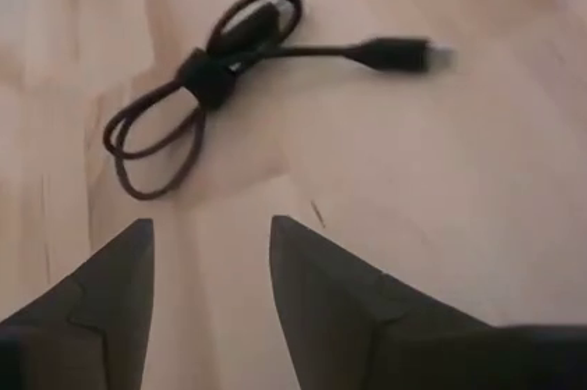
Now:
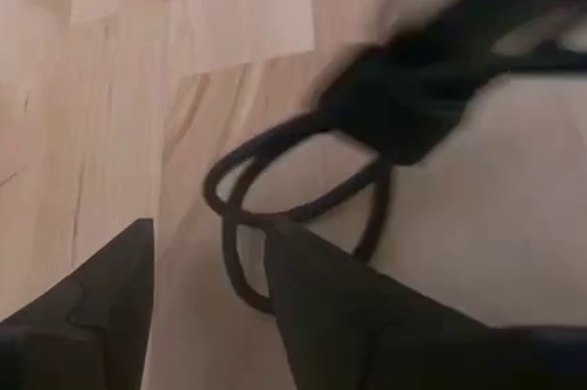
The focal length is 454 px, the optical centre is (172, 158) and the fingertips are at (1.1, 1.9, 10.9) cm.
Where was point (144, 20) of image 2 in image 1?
[66, 74]
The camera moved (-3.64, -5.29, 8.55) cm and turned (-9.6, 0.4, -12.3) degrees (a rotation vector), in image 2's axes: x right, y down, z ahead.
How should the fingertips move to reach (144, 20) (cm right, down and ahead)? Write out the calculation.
In image 1: (66, 74)
Lens distortion: small
Without the rotation = (66, 74) rotated by (9.6, -0.4, 12.3) degrees = (87, -30)
Shift in x = 87 − 144 = -57 px
Pixels from centre = 87 − 172 = -85 px
Depth = (focal length × move right − pixels from centre × move ahead) / shift = (454 × (-3.64) − (-85) × 8.55) / (-57) = (-1652.56 − (-726.75)) / (-57) = -925.81 / (-57) = 16.2 cm
Right of the camera = (x − centre x) × depth / focal length = (144 − 172) × 16.2 / 454 = -1.0 cm
Down from the camera = (y − centre y) × depth / focal length = (20 − 158) × 16.2 / 454 = -4.9 cm
From the fingertips = (right, down, depth) − fingertips = (-1.0, -4.9, 16.2) − (1.1, 1.9, 10.9) = (-2.1, -6.8, 5.3) cm
Between the fingers? no
